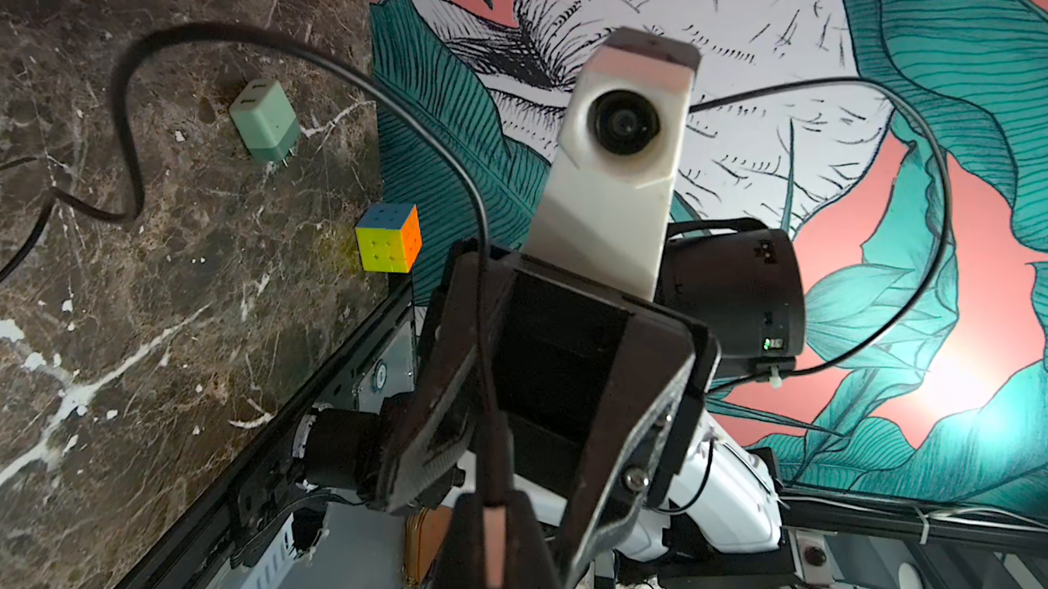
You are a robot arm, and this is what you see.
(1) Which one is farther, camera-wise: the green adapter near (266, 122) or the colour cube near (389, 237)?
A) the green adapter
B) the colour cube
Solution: B
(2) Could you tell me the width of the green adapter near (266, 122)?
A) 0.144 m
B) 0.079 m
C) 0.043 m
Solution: C
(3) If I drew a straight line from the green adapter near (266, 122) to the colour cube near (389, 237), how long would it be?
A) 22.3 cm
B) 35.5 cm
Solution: A
